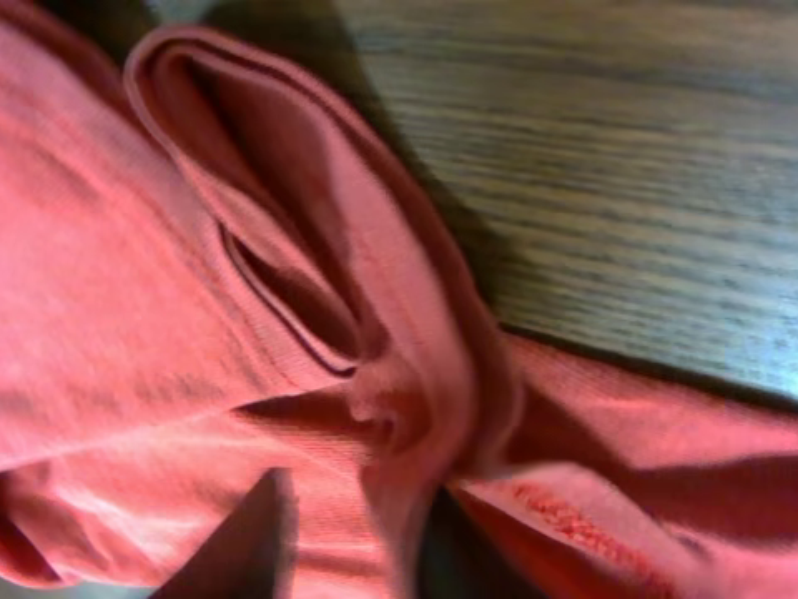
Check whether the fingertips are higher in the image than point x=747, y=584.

Yep.

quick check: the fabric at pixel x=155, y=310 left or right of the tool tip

Left.

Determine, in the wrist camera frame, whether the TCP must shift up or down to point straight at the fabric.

Up.

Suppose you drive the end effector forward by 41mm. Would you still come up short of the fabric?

Nope.

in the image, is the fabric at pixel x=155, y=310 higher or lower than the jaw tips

Higher.

